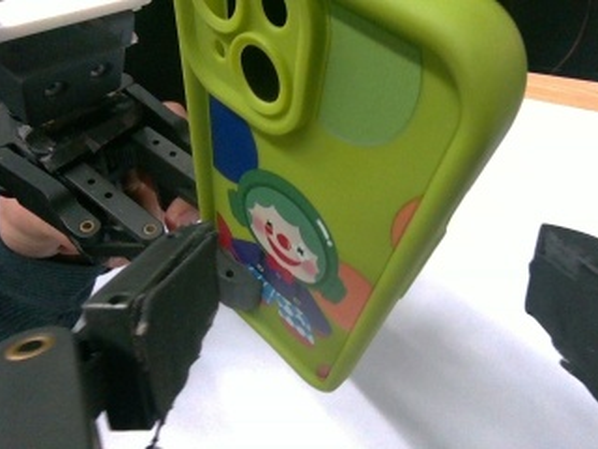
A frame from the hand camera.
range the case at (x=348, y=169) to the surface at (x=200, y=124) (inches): 1.7
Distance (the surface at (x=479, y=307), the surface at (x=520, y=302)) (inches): 1.0
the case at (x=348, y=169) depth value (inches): 2.8
